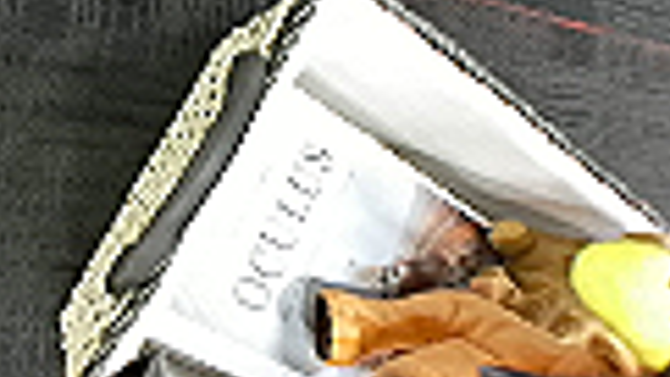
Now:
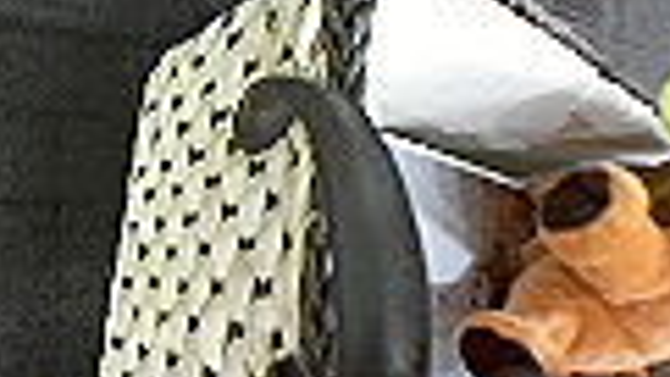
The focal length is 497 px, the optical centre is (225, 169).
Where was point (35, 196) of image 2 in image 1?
hidden
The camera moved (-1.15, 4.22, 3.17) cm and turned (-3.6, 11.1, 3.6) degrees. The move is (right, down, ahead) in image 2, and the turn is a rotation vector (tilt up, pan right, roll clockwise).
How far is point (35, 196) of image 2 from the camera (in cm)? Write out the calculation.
Match in image 1: hidden, so can't triangulate
Depth by eye ≈ 35.7 cm
